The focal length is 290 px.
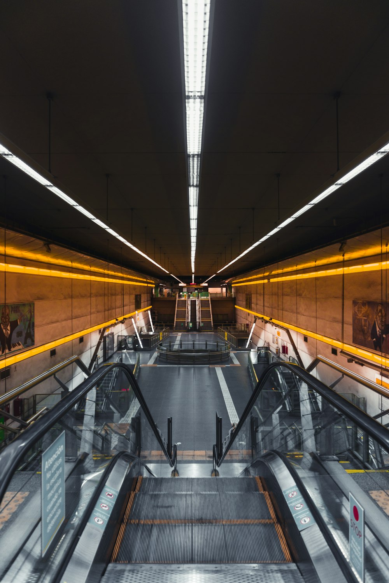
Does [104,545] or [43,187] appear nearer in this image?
[104,545]

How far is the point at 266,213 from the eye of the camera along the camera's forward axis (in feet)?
26.9

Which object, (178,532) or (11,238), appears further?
(11,238)

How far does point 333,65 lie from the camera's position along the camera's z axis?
2.87m

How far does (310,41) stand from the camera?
2.61 metres

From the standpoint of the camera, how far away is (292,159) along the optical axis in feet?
16.1

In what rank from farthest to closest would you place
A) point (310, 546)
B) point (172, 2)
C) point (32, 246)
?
1. point (32, 246)
2. point (172, 2)
3. point (310, 546)

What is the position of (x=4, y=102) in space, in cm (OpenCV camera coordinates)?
(-222, -221, 344)

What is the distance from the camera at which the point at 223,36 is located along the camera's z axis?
2.56m

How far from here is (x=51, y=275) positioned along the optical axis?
412 inches

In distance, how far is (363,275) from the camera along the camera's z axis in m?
8.78

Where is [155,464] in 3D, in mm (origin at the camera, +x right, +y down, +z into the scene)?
(-793, 3508, 5973)

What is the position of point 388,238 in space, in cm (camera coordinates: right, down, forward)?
(454, -123, 689)

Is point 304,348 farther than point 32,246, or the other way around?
point 304,348

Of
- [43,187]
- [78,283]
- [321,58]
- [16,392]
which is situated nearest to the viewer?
[321,58]

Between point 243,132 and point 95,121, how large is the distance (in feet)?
6.44

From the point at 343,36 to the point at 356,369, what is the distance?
354 inches

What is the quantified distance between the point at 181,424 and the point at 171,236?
6.59m

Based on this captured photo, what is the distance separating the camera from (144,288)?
102 feet

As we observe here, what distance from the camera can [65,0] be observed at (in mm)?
2246

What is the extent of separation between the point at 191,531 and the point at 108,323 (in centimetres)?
1393

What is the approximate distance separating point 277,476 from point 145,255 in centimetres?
854

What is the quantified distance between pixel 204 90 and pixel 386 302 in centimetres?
730
